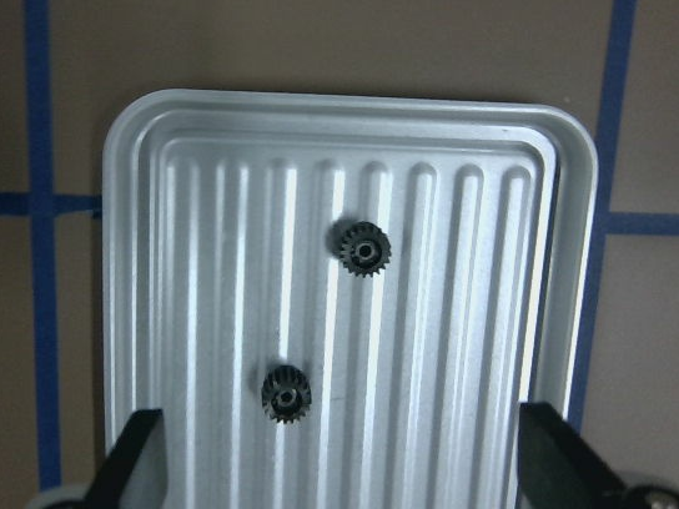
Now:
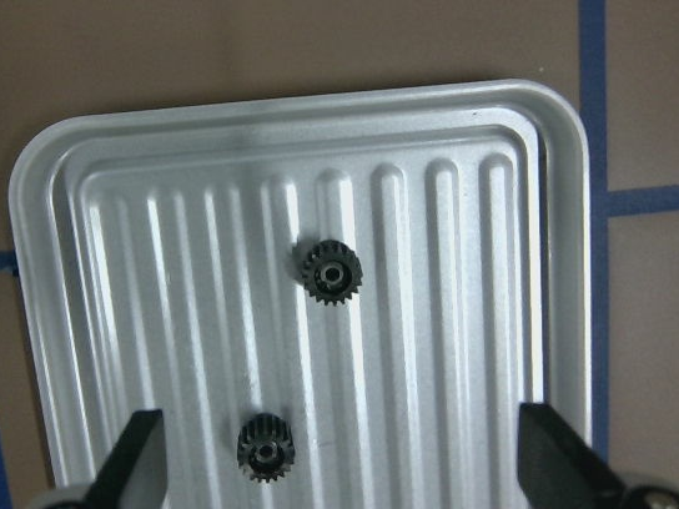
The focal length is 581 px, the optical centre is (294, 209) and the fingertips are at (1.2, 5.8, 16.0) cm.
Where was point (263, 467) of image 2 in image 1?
[282, 410]
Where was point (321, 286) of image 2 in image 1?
[354, 259]
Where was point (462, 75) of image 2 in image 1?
[498, 95]
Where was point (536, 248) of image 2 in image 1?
[540, 252]
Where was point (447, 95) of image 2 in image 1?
[485, 111]
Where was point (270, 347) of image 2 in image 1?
[301, 308]
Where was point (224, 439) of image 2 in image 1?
[250, 384]
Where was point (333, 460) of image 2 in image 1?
[341, 414]
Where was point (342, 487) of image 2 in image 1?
[346, 438]
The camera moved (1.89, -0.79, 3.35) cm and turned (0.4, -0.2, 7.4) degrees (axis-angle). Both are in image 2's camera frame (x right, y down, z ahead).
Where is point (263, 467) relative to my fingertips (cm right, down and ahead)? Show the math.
In image 1: (282, 410)
Lens distortion: small
With the camera's turn undone = (282, 410) rotated by (-0.4, 0.2, -7.4) degrees = (310, 414)
Parallax in y = 414 - 467 = -53 px
Pixels from centre = 414 - 209 = 205 px
Depth = (focal length × move down - pixels from centre × move ahead) / parallax = (581 × (-0.79) - 205 × 3.35) / (-53) = (-458.99 - 686.75) / (-53) = -1145.74 / (-53) = 21.6 cm
Right of the camera = (x - centre x) × depth / focal length = (263 - 294) × 21.6 / 581 = -1.2 cm
Down from the camera = (y - centre y) × depth / focal length = (467 - 209) × 21.6 / 581 = 9.6 cm
From the fingertips = (right, down, depth) - fingertips = (-1.2, 9.6, 21.6) - (1.2, 5.8, 16.0) = (-2.4, 3.8, 5.6) cm
Between the fingers? no
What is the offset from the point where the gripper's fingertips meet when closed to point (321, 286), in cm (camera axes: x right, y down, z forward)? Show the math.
In image 1: (354, 259)
Lens distortion: small
With the camera's turn undone = (354, 259) rotated by (-0.4, 0.2, -7.4) degrees = (362, 255)
Parallax in x = 362 - 321 = 41 px
Pixels from centre = 362 - 294 = 68 px
Depth = (focal length × move right - pixels from centre × move ahead) / parallax = (581 × 1.89 - 68 × 3.35) / 41 = (1098.09 - 227.8) / 41 = 870.29 / 41 = 21.2 cm
Right of the camera = (x - centre x) × depth / focal length = (321 - 294) × 21.2 / 581 = 1.0 cm
Down from the camera = (y - centre y) × depth / focal length = (286 - 209) × 21.2 / 581 = 2.8 cm
From the fingertips = (right, down, depth) - fingertips = (1.0, 2.8, 21.2) - (1.2, 5.8, 16.0) = (-0.2, -3.0, 5.2) cm
Between the fingers? no
